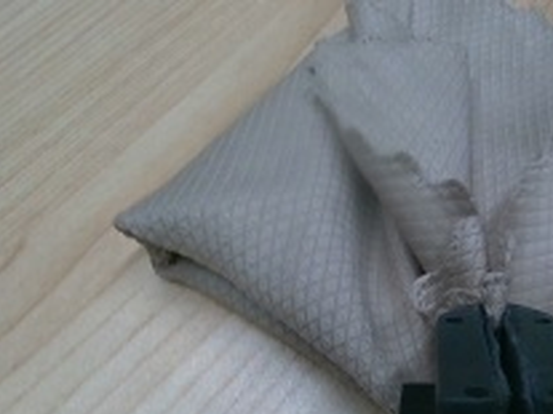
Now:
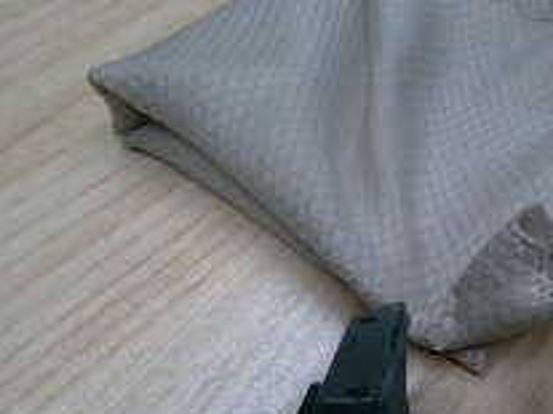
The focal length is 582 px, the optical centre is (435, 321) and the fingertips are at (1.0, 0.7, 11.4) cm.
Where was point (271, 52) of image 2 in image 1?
[288, 171]
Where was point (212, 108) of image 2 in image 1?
[238, 246]
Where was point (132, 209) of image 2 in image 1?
[182, 352]
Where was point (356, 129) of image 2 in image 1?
[381, 248]
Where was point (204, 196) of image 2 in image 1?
[248, 329]
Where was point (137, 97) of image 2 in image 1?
[164, 239]
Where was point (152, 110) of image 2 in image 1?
[181, 249]
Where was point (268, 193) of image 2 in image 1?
[303, 327]
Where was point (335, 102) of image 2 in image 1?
[360, 222]
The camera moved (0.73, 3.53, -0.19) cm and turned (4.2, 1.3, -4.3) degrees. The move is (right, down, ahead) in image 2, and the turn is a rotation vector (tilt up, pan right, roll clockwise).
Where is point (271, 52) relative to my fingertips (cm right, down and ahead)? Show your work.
Match in image 1: (288, 171)
Lens distortion: small
Corrected for the turn = (288, 171) rotated by (-4.2, -1.3, 4.3) degrees = (286, 204)
Disparity in y = 204 - 52 = 152 px
Pixels from centre = 204 - 321 = -117 px
Depth = (focal length * move down - pixels from centre * move ahead) / disparity = (582 * 3.53 - (-117) * (-0.19)) / 152 = (2054.46 - 22.23) / 152 = 2032.23 / 152 = 13.4 cm
Right of the camera = (x - centre x) * depth / focal length = (271 - 435) * 13.4 / 582 = -3.8 cm
Down from the camera = (y - centre y) * depth / focal length = (52 - 321) * 13.4 / 582 = -6.2 cm
Offset = (right, down, depth) - fingertips = (-3.8, -6.2, 13.4) - (1.0, 0.7, 11.4) = (-4.8, -6.9, 2.0) cm
Between the fingers? no
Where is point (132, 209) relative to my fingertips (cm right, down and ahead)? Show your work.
Match in image 1: (182, 352)
Lens distortion: small
Corrected for the turn = (182, 352) rotated by (-4.2, -1.3, 4.3) degrees = (161, 376)
Disparity in y = 376 - 209 = 167 px
Pixels from centre = 376 - 321 = 55 px
Depth = (focal length * move down - pixels from centre * move ahead) / disparity = (582 * 3.53 - 55 * (-0.19)) / 167 = (2054.46 - (-10.45)) / 167 = 2064.91 / 167 = 12.4 cm
Right of the camera = (x - centre x) * depth / focal length = (132 - 435) * 12.4 / 582 = -6.5 cm
Down from the camera = (y - centre y) * depth / focal length = (209 - 321) * 12.4 / 582 = -2.4 cm
Offset = (right, down, depth) - fingertips = (-6.5, -2.4, 12.4) - (1.0, 0.7, 11.4) = (-7.5, -3.1, 1.0) cm
Between the fingers? no
